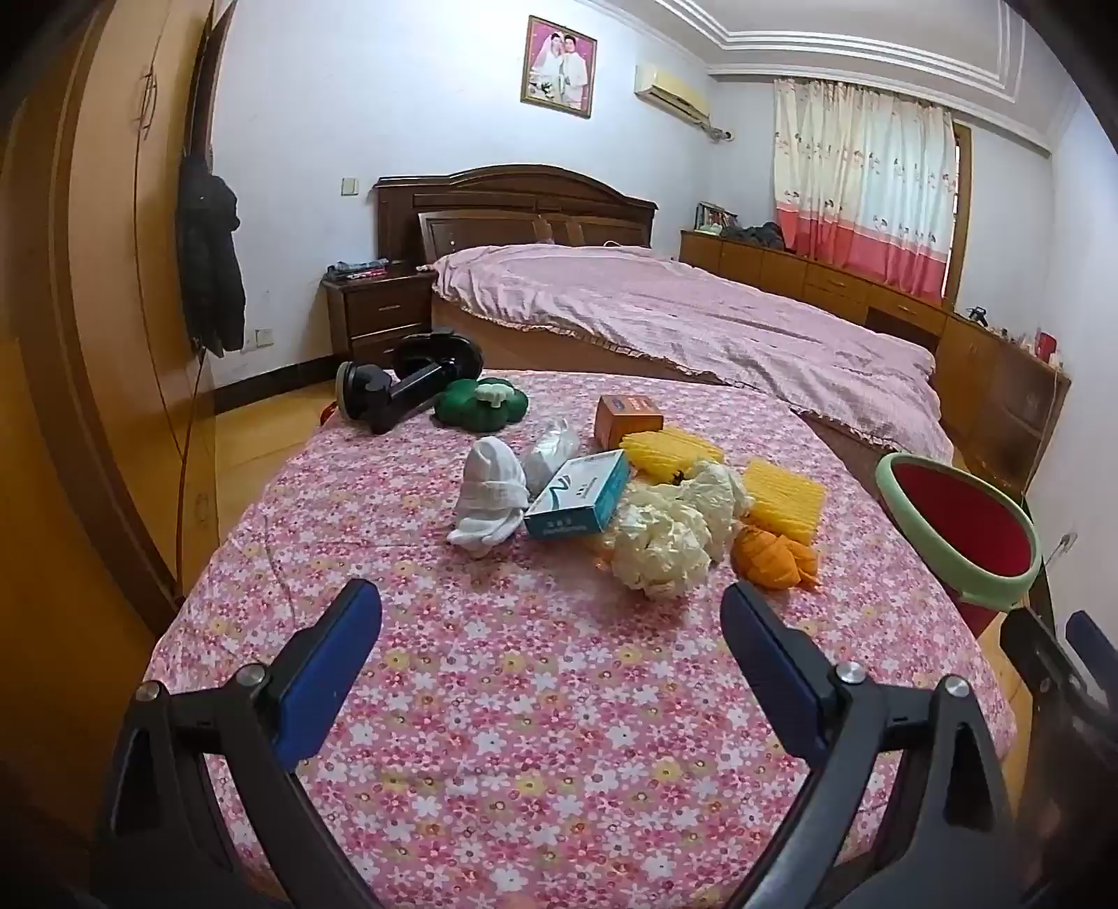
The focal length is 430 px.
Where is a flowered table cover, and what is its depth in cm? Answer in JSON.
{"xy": [541, 733], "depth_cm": 17.0}
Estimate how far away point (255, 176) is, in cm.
120.3
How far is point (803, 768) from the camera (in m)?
0.143
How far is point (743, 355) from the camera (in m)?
0.948
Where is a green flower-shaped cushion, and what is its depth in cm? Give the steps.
Location: (455, 408)
Endpoints: (434, 405), (527, 405)
Apparent size = 527 − 434 = 93 px
Real size ≈ 9.4 cm
Depth = focal length × real size / apparent size = 430 × 9.4 / 93 = 43.5 cm
